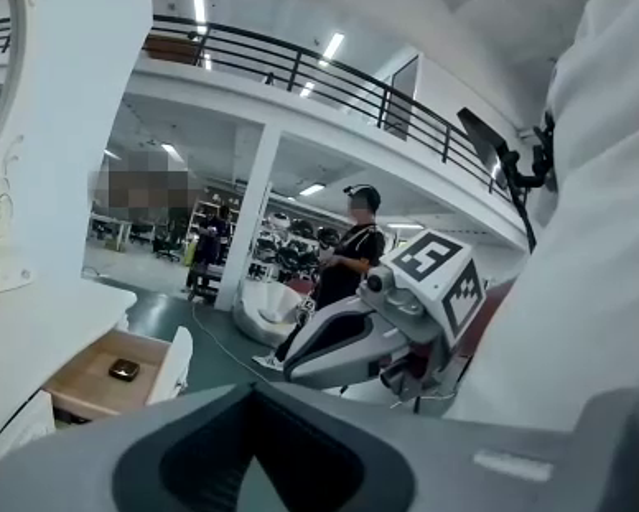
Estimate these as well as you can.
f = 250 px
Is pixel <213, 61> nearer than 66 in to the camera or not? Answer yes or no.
no
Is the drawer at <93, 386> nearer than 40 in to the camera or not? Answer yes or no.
yes
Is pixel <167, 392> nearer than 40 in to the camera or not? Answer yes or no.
yes
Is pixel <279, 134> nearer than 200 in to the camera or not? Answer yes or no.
yes
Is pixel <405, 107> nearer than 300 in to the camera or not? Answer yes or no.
yes
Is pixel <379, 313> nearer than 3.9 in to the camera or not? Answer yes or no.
no
